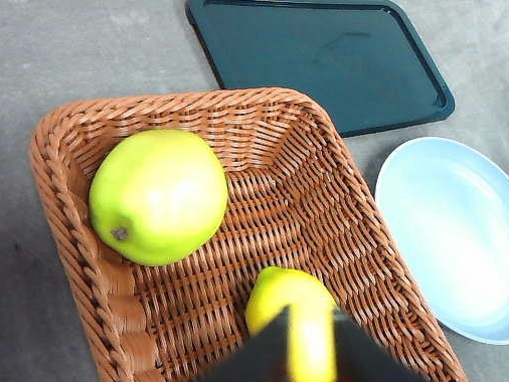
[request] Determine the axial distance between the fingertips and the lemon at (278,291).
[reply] 12.3 centimeters
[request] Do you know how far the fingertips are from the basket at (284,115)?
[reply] 23.5 centimeters
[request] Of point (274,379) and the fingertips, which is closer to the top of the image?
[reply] the fingertips
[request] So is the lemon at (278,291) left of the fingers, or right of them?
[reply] left
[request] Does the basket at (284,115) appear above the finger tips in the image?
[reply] yes
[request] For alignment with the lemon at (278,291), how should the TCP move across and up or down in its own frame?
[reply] left 2.0 centimeters, down 5.8 centimeters
